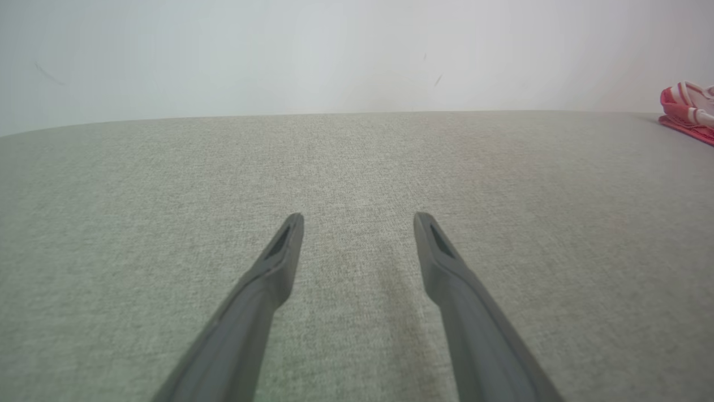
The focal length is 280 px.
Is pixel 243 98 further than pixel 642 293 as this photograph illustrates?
Yes

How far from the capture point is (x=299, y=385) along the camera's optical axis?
0.089m

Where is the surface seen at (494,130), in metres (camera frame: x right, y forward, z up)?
(0.140, 0.281, 0.072)

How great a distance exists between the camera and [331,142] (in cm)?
23.1

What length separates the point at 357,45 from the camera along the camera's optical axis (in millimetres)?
440

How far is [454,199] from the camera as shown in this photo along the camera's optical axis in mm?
171

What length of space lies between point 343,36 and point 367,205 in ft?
1.223

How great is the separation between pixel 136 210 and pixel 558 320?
22.1 cm

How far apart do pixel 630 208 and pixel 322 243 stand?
20.9 cm

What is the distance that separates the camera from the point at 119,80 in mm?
390

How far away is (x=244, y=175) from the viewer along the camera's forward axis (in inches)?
7.21

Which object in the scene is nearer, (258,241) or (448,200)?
(258,241)

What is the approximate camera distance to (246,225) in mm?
145

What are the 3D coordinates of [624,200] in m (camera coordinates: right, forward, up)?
(0.190, 0.187, 0.000)

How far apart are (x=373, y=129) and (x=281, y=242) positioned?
19.7cm

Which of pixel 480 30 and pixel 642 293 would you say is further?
pixel 480 30

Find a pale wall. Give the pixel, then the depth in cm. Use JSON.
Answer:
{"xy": [332, 54], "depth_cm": 44.0}

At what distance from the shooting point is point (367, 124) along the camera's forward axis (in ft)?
0.906
